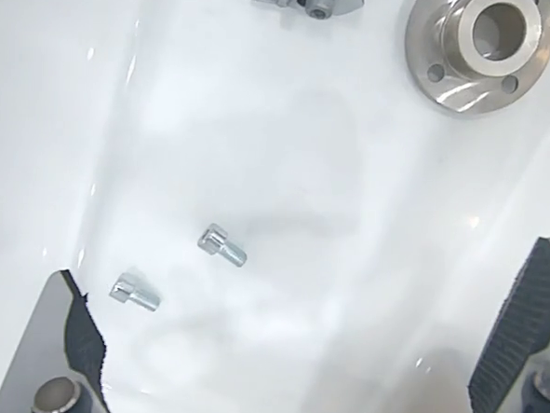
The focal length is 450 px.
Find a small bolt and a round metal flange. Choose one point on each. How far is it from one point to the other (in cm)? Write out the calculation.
Small bolt: at (213, 240), depth: about 20.4 cm
Round metal flange: at (482, 21), depth: about 16.8 cm
Difference across the image: about 14.1 cm
Depth difference = 20.4 - 16.8 = 3.6 cm
Straight-line distance = sqrt(difference across the image^2 + depth difference^2) = sqrt(14.1^2 + 3.6^2) = 14.6 cm
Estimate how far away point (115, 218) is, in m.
0.202
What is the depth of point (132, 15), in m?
0.174
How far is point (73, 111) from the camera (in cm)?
18.6
